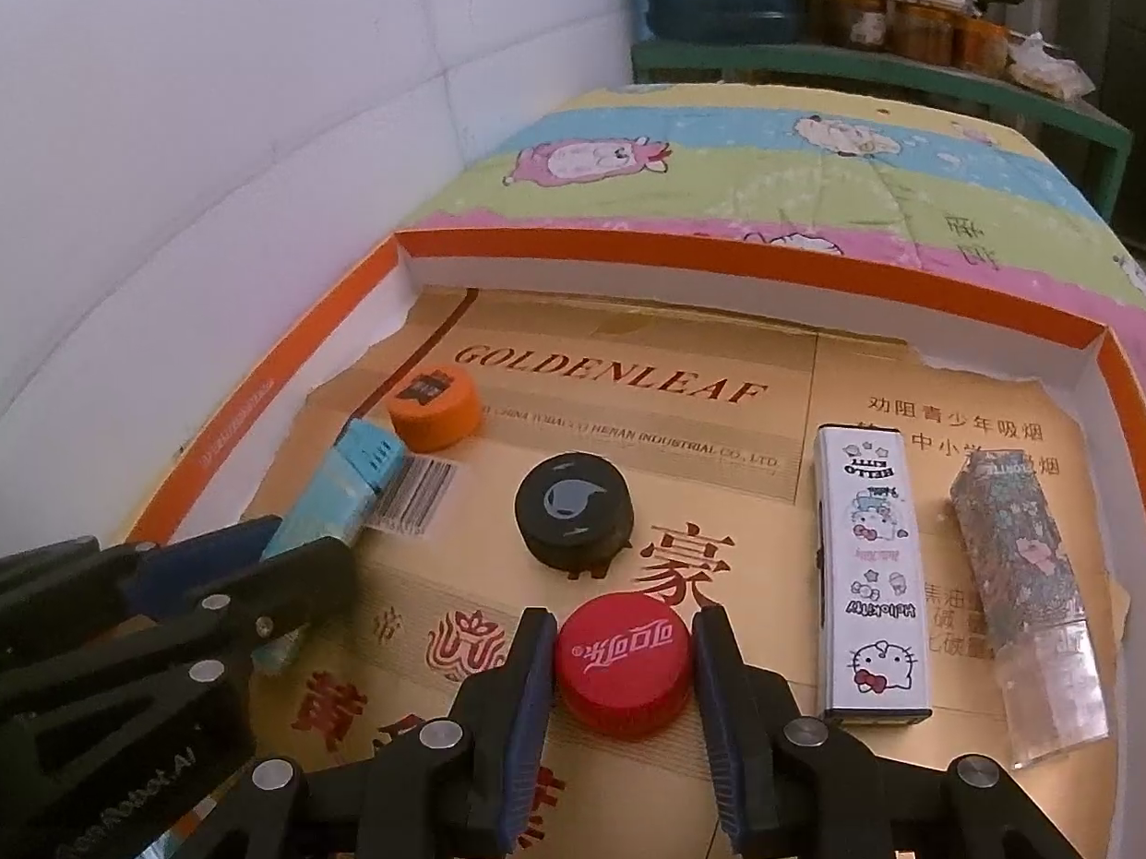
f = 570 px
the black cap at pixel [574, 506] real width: 2.9 centimeters
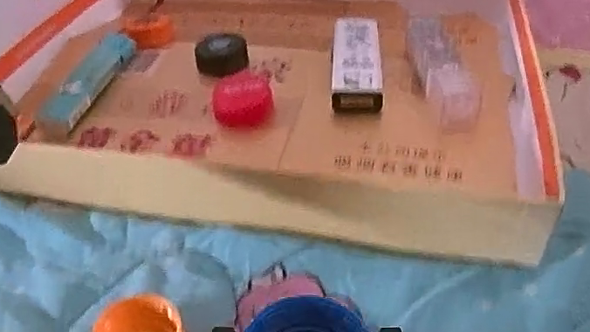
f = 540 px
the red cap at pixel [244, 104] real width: 3.0 centimeters
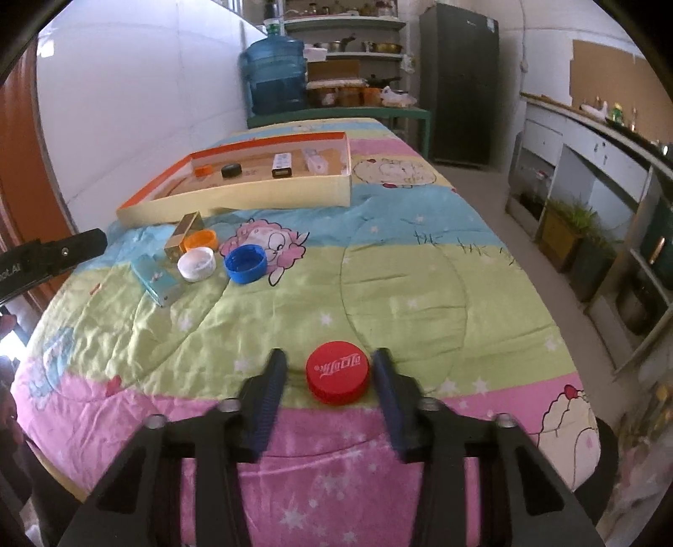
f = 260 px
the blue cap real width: 3.0 centimeters
